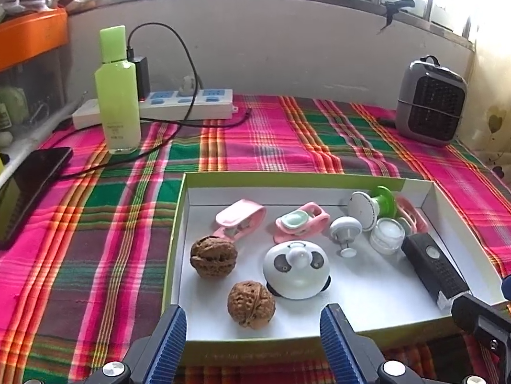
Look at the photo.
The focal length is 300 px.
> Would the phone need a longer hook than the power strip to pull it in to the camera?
no
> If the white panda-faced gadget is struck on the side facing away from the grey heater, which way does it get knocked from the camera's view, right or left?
right
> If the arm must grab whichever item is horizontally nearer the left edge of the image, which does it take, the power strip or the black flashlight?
the power strip
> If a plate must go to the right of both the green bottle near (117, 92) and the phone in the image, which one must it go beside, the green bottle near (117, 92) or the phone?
the green bottle
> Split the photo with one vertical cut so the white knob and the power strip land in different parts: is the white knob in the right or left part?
right
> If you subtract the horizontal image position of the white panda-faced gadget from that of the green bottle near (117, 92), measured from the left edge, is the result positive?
no
